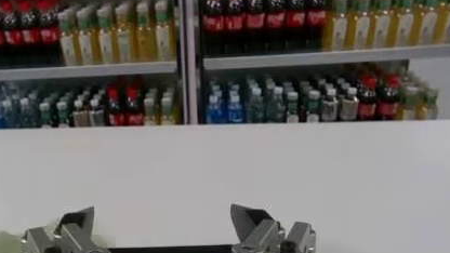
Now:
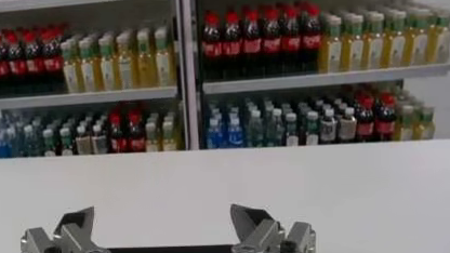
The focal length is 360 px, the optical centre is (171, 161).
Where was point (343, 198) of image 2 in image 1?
[341, 177]
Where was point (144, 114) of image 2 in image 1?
[142, 89]
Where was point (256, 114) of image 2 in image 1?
[257, 91]
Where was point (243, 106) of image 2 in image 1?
[244, 83]
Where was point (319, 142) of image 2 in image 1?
[320, 121]
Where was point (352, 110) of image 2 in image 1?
[354, 90]
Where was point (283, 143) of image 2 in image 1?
[284, 121]
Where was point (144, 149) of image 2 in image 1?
[142, 124]
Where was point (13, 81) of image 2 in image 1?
[9, 52]
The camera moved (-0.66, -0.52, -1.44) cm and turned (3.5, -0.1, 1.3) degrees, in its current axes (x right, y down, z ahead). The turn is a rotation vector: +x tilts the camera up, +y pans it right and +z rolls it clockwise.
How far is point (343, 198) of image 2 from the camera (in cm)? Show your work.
Match in image 1: (341, 177)
Lens distortion: small
Corrected for the turn = (341, 177) rotated by (-3.5, 0.1, -1.3) degrees = (343, 195)
Disparity in y = 195 - 198 = -3 px, too small to triangulate
Depth: about 42.5 cm
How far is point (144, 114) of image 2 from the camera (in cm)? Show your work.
Match in image 1: (142, 89)
Lens distortion: small
Corrected for the turn = (142, 89) rotated by (-3.5, 0.1, -1.3) degrees = (142, 112)
Disparity in x = 142 - 144 = -2 px, too small to triangulate
Depth: about 151.4 cm
